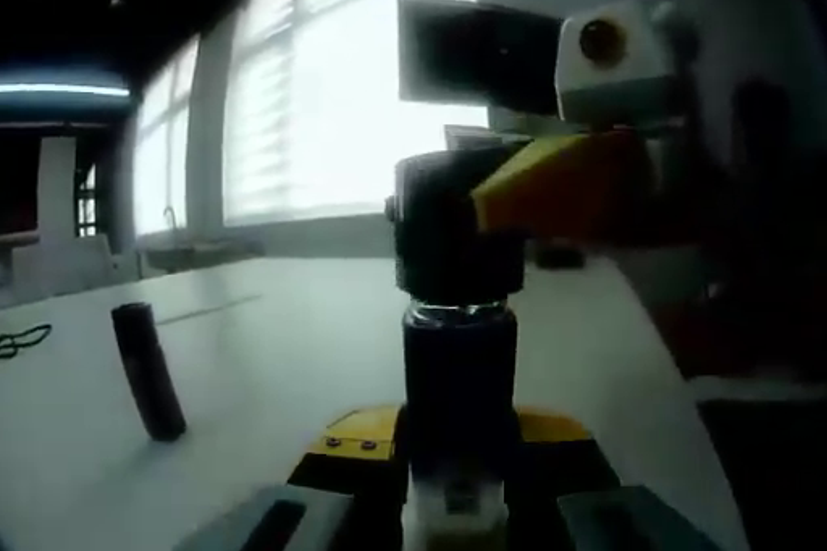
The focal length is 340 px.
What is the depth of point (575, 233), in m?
0.077
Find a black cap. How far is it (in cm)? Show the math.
Location: (453, 264)
Endpoints: (448, 151), (462, 303)
Apparent span = sqrt((462 - 448)^2 + (303 - 151)^2) = 153 px
Real span: about 3.7 cm
Distance from the camera = focal length * real span / apparent span = 340 * 3.7 / 153 = 8.2 cm
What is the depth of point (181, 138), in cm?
214.8
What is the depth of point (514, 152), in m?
0.078
